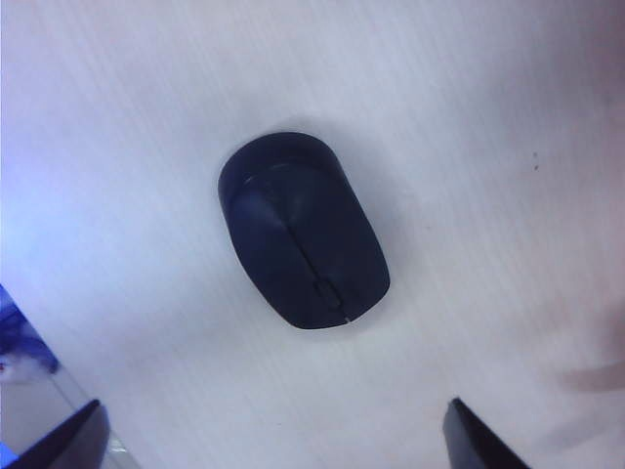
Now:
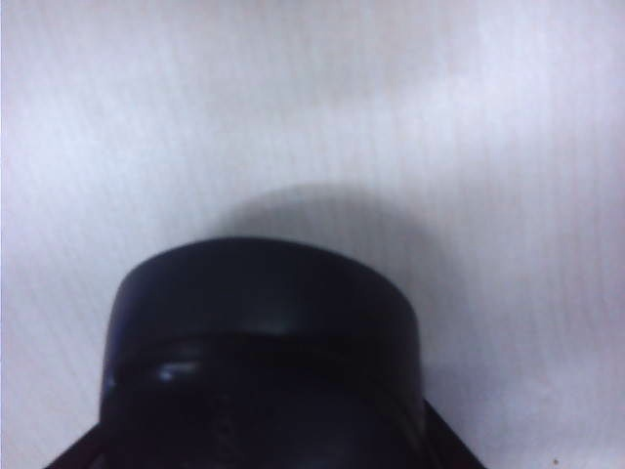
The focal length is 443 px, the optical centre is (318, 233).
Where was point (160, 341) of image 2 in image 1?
[256, 188]
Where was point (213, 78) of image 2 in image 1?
[251, 95]
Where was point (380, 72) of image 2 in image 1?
[313, 77]
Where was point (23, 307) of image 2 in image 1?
[175, 227]
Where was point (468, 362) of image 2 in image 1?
[383, 192]
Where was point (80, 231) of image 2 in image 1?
[202, 177]
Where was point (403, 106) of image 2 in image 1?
[325, 87]
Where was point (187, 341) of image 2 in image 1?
[267, 184]
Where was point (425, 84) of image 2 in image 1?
[330, 77]
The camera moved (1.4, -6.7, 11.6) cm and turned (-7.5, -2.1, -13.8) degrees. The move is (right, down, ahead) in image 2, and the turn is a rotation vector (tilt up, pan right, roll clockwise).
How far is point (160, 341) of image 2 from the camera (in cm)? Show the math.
In image 1: (256, 188)
Lens distortion: small
Without the rotation = (256, 188) rotated by (7.5, 2.1, 13.8) degrees = (291, 117)
Shift in y = 117 - 341 = -224 px
Pixels from centre = 117 - 233 = -116 px
Depth = (focal length * move down - pixels from centre * move ahead) / shift = (443 * (-6.7) - (-116) * 11.6) / (-224) = (-2968.1 - (-1345.6)) / (-224) = -1622.5 / (-224) = 7.2 cm
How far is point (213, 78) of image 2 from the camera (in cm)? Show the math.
In image 1: (251, 95)
Lens distortion: small
Without the rotation = (251, 95) rotated by (7.5, 2.1, 13.8) degrees = (308, 19)
Shift in x = 308 - 213 = 95 px
Pixels from centre = 308 - 318 = -10 px
Depth = (focal length * move right - pixels from centre * move ahead) / shift = (443 * 1.4 - (-10) * 11.6) / 95 = (620.2 - (-116)) / 95 = 736.2 / 95 = 7.7 cm
